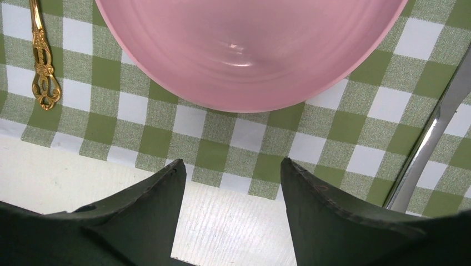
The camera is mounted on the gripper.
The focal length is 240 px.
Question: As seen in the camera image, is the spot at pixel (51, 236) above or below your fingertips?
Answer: below

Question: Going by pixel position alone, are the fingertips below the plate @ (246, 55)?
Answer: yes

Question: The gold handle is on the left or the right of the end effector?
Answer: left

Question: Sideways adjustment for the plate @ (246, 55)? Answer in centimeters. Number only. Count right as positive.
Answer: +0.9

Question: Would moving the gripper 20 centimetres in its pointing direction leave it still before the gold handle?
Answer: no

